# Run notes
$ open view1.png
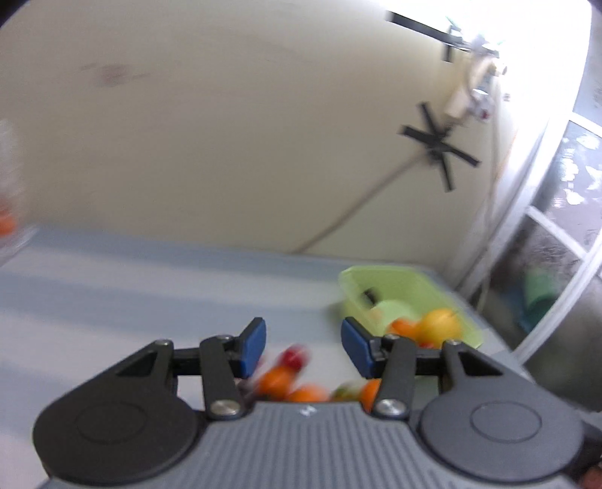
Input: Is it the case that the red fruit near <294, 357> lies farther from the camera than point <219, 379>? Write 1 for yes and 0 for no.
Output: 1
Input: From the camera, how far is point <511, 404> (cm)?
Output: 5.1
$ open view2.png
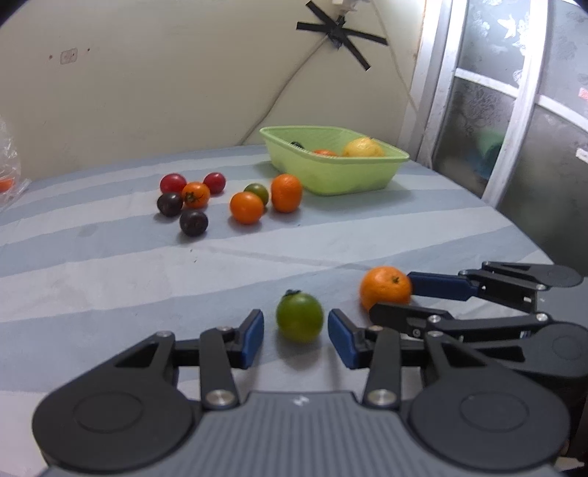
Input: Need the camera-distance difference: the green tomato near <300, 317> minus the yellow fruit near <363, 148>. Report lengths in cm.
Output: -19.3
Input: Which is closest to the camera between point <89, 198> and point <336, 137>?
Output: point <89, 198>
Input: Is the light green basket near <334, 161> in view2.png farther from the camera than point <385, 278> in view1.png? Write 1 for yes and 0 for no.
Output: 0
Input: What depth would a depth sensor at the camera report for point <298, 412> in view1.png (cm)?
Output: 6.0
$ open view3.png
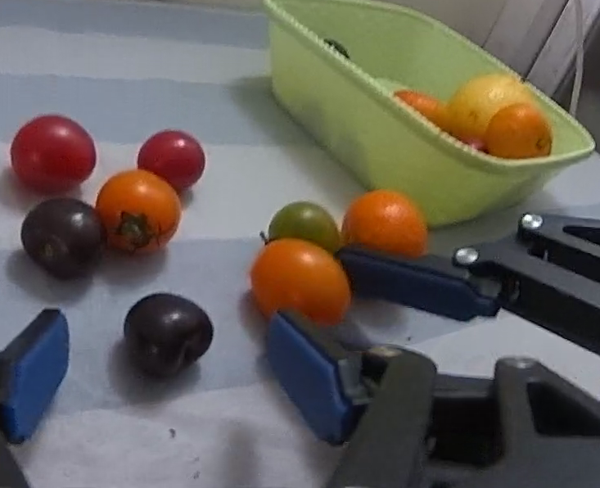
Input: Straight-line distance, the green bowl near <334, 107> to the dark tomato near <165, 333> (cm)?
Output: 16.7
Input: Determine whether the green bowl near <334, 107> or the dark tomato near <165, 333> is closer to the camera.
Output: dark tomato
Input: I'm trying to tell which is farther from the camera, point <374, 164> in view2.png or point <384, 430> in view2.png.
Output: point <374, 164> in view2.png
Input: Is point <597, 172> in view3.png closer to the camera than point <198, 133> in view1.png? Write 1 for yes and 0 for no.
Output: 0
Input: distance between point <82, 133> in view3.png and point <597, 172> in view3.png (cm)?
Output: 42.5
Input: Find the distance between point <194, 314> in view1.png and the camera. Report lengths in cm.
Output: 26.5
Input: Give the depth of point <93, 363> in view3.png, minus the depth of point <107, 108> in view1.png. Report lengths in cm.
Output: -6.2
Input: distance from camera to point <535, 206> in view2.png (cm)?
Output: 38.6
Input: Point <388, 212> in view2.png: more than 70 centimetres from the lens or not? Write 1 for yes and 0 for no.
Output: 0
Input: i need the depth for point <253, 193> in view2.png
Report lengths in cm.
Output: 24.6
